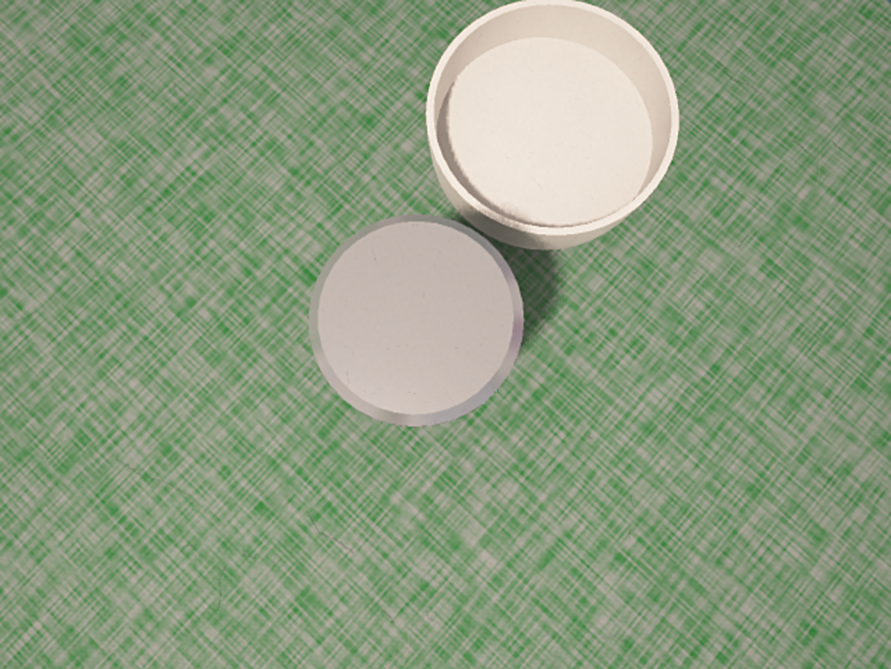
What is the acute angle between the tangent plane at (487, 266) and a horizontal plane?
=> 1°.
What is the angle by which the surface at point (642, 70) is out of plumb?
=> 2°.
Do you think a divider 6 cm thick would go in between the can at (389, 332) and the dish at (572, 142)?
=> No.
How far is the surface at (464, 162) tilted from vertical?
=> 90°.
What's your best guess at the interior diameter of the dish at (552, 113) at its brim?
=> 12 cm.
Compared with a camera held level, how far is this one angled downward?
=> 82°.
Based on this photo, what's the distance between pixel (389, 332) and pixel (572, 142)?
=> 18 cm.
